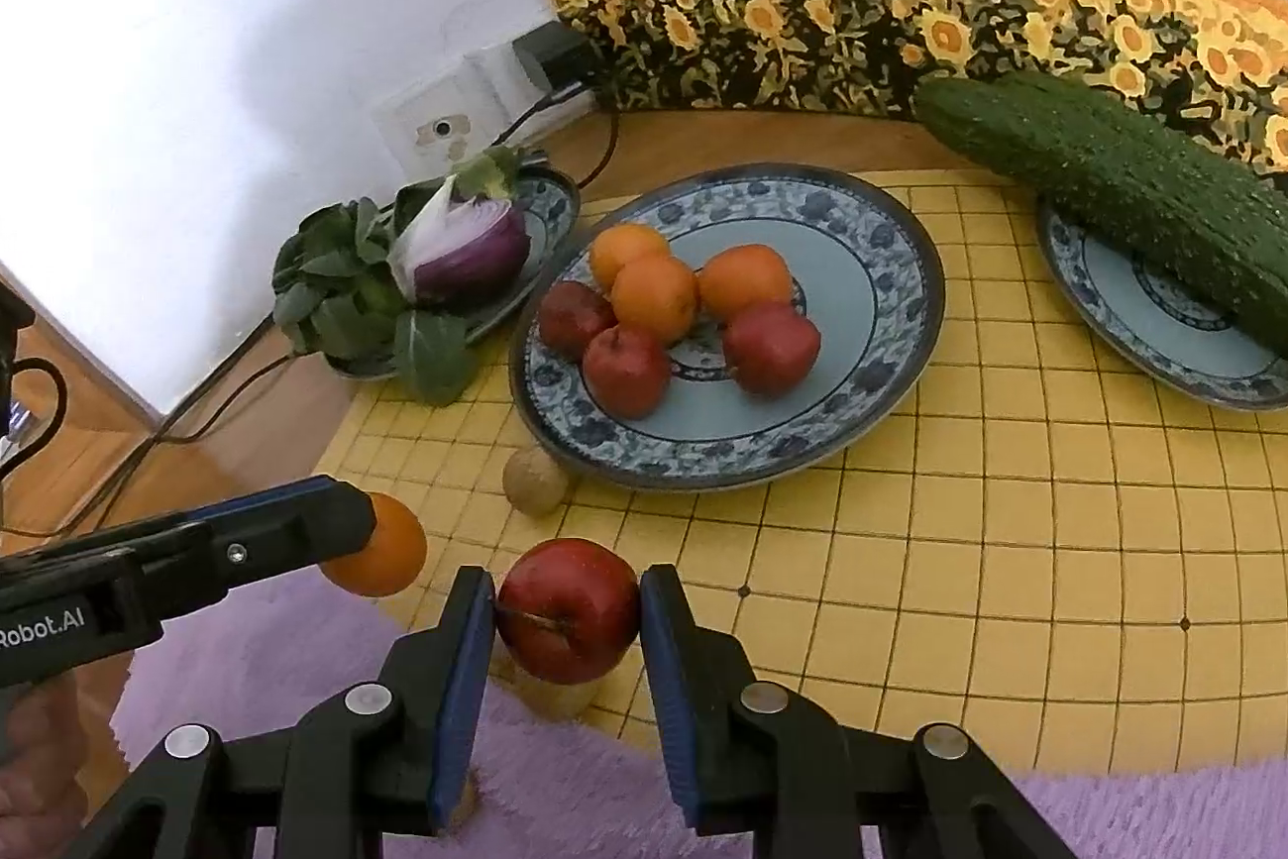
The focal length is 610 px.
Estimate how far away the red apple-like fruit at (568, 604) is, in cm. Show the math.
Actual size: about 2.9 cm
Edges: (568, 538), (568, 684)
Size in the image = 684 - 538 = 146 px
Depth = focal length * actual size / size in the image = 610 * 2.9 / 146 = 12.1 cm
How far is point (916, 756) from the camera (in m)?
0.062
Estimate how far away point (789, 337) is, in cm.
18.2
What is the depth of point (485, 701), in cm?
17.8
